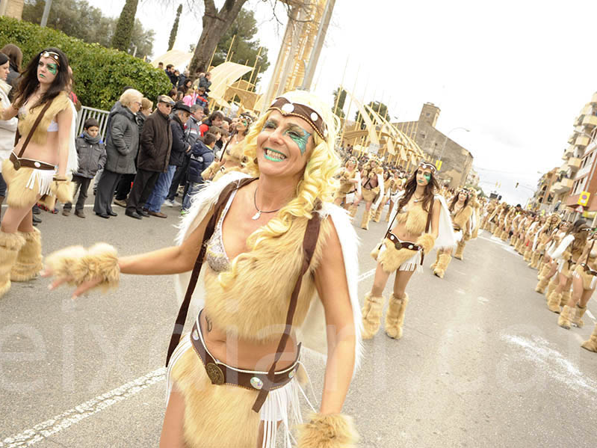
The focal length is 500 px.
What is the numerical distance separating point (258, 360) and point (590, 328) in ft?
35.7

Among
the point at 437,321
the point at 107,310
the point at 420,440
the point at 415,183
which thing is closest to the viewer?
the point at 420,440

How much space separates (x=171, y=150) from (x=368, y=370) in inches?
243

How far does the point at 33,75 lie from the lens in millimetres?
4275

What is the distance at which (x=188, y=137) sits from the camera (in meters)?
9.91

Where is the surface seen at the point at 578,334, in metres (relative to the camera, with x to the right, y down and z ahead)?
(5.41, 2.13, 9.66)

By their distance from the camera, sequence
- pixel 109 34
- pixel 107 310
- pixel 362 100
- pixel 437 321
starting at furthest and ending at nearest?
pixel 109 34, pixel 362 100, pixel 437 321, pixel 107 310

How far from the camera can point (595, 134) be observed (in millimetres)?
58720

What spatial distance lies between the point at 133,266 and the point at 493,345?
6317 mm

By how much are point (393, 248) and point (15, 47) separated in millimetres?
6128

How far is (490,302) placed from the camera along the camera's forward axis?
33.5ft

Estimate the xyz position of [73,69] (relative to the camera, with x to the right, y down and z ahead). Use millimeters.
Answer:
(-5515, -3775, 12157)

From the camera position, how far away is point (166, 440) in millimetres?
1933

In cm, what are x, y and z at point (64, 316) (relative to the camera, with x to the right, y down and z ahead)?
(-206, 81, 436)

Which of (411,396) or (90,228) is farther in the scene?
(90,228)

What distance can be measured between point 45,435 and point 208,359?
1574mm

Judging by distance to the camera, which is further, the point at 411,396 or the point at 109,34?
the point at 109,34

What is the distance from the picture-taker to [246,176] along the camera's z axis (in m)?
2.26

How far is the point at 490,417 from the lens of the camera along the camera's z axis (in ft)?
15.6

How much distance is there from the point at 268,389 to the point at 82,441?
1629 mm

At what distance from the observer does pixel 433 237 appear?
5781 mm

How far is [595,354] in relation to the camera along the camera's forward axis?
335 inches

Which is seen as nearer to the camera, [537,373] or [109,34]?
[537,373]
